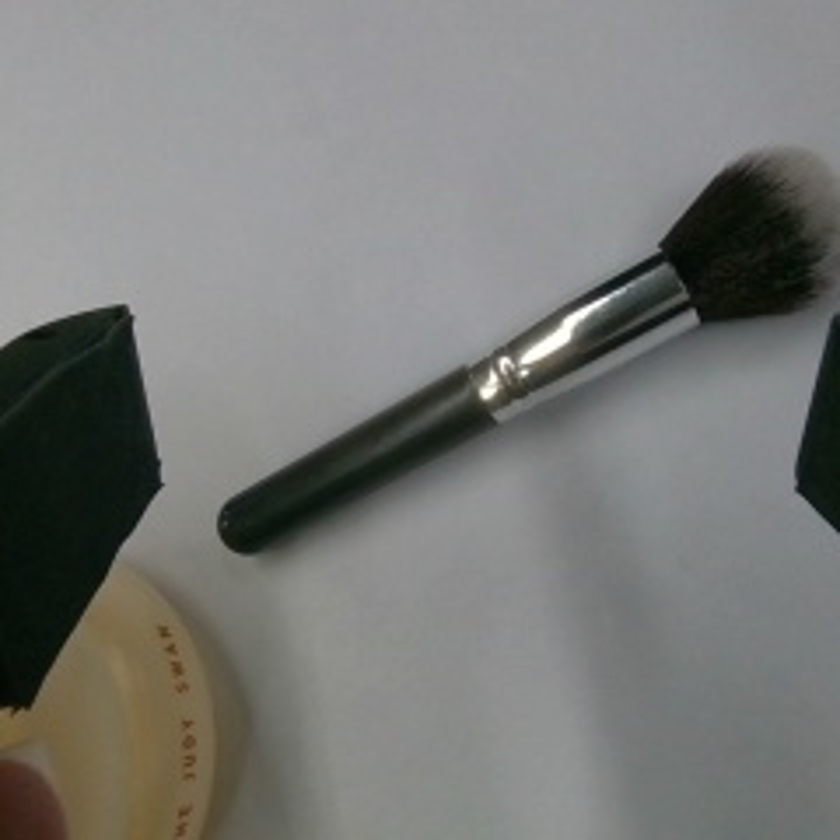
* **the brush ferrule aperture needed:** 1.7 centimeters
* **sensor-to-makeup brush distance:** 15.4 centimeters
* **the brush ferrule major axis length:** 5.0 centimeters
